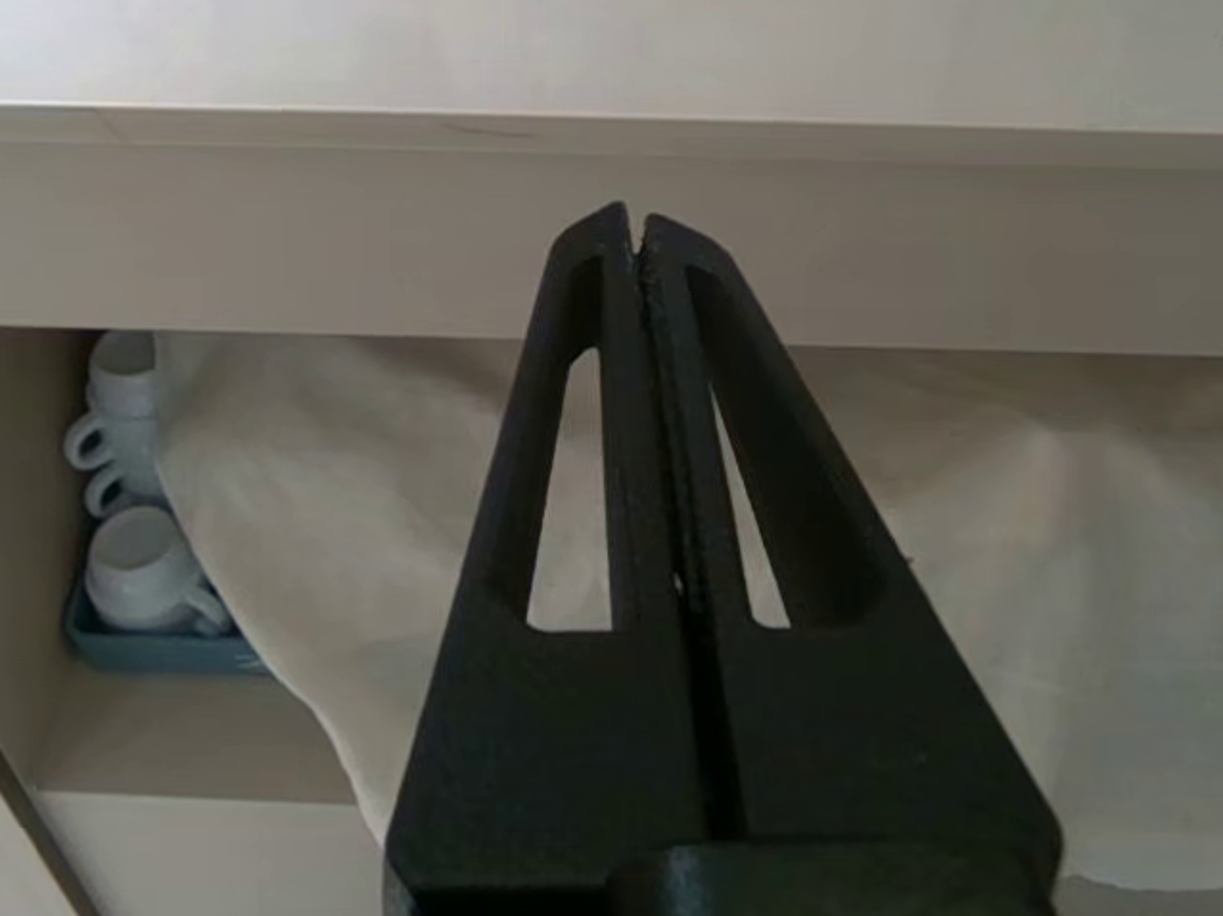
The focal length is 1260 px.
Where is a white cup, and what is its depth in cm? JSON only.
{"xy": [148, 591], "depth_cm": 75.5}
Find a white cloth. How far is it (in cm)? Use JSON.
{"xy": [1118, 495], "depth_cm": 66.0}
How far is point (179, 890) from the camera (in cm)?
81.0
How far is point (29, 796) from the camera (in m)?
0.733
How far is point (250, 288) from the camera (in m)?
0.444
